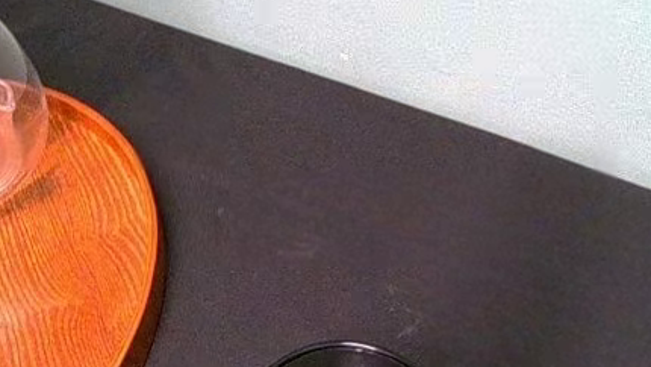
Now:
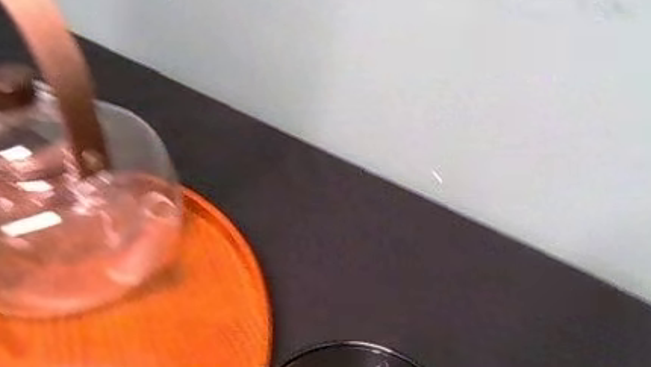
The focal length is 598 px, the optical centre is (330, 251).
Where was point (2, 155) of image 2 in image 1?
out of view
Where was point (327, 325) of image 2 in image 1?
[229, 225]
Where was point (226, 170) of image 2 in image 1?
[107, 73]
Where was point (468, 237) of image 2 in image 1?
[382, 120]
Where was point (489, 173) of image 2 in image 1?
[398, 45]
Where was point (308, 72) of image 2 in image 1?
out of view
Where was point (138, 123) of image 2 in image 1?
out of view
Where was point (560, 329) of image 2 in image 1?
[485, 205]
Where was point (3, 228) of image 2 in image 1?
out of view
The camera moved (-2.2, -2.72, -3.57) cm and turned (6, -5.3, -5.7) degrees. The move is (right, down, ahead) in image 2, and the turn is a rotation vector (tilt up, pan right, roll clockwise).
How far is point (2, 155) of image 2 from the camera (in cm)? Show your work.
Same point in image 1: out of view, so can't triangulate
Depth by eye ~ 30.0 cm
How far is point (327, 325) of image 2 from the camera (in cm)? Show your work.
Same point in image 1: (229, 225)
Lens distortion: small
Corrected for the turn = (229, 225) rotated by (-6, 5.3, 5.7) degrees = (285, 280)
Disparity in y = 280 - 325 = -45 px
Pixels from centre = 280 - 251 = 29 px
Depth = (focal length * move down - pixels from centre * move ahead) / disparity = (598 * (-2.72) - 29 * (-3.57)) / (-45) = (-1626.56 - (-103.53)) / (-45) = -1523.03 / (-45) = 33.8 cm
